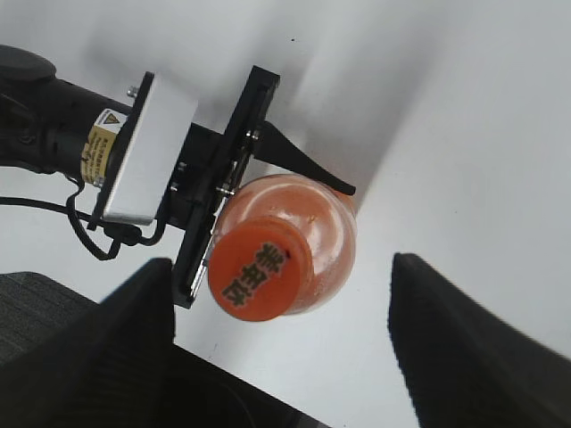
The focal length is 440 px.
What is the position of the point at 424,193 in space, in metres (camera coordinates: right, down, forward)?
(0.109, -0.004, 0.349)

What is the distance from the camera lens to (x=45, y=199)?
405 millimetres

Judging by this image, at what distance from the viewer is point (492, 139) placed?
33.7cm

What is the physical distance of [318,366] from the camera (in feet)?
1.21

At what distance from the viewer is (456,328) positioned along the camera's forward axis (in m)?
0.08

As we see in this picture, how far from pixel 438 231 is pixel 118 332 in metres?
0.30

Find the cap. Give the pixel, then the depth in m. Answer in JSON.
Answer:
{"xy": [260, 277], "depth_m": 0.125}

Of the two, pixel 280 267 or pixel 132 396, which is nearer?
pixel 132 396

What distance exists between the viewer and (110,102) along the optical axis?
0.885 feet

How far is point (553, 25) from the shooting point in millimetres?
323

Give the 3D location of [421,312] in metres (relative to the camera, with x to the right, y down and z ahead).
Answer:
(0.029, 0.025, 0.096)

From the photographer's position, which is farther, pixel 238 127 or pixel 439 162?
pixel 439 162

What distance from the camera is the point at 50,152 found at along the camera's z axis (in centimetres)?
26.1

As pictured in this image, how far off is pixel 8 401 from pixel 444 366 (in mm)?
74

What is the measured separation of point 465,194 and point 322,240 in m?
0.22

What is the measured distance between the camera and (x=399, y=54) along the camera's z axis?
13.66 inches

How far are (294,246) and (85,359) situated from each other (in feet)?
0.22

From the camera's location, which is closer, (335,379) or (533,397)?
(533,397)
